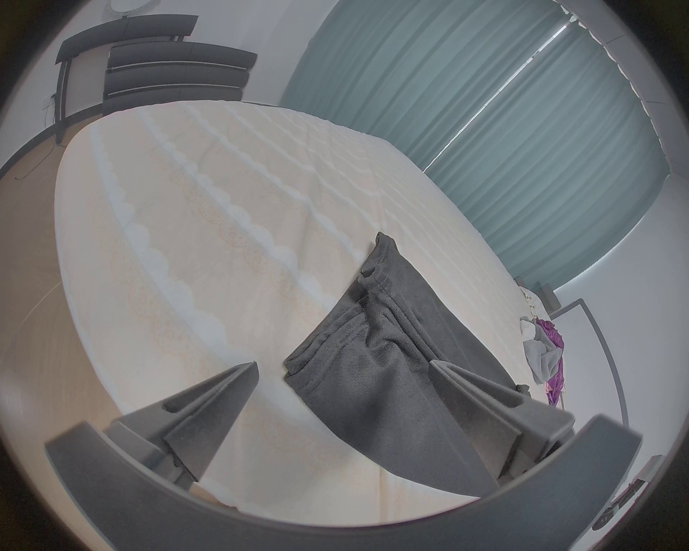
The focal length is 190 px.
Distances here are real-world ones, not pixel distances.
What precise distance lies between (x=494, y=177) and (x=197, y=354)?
5.841 ft

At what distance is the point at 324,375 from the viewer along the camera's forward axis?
11.4 cm

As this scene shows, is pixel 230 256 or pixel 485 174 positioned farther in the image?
pixel 485 174

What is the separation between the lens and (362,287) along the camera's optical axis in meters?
0.175

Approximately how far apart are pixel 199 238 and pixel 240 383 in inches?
4.16

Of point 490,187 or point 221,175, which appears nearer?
point 221,175

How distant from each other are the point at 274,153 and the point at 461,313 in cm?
38.8

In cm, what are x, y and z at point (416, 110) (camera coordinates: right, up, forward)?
(56.9, 129.1, 108.4)

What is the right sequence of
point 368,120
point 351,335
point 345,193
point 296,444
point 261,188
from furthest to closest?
1. point 368,120
2. point 345,193
3. point 261,188
4. point 351,335
5. point 296,444

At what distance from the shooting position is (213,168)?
0.508ft

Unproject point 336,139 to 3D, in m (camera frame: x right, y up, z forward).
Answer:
(-0.018, 0.372, 0.434)

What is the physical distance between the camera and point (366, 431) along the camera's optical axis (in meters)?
0.104

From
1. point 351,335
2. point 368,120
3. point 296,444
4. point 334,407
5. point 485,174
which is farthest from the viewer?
point 368,120

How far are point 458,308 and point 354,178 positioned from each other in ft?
0.973

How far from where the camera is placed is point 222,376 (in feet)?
0.222

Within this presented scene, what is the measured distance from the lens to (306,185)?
0.224 m

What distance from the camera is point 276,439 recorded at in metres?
0.080

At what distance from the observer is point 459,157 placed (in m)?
1.133

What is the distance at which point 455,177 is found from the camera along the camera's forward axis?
122.9 cm

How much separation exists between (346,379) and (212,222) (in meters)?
0.155

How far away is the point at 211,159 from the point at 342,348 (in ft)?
0.773

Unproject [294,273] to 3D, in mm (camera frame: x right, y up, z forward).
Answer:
(-39, 3, 146)
